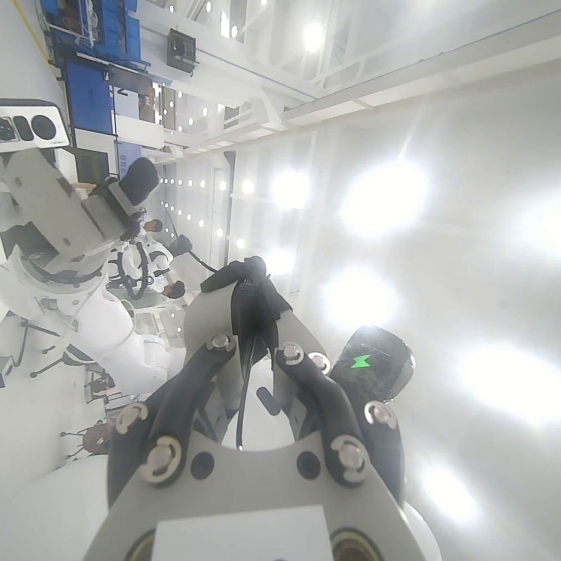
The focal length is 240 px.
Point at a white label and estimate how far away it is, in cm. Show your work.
Position in the image: (284, 545)
Opposite edges: (154, 544), (329, 544)
Span in the image = 329 - 154 = 175 px
Real span: about 3.2 cm
Depth = focal length * real span / span in the image = 240 * 3.2 / 175 = 4.4 cm
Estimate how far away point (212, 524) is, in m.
0.046
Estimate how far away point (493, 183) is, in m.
3.250
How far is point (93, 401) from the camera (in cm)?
470.8
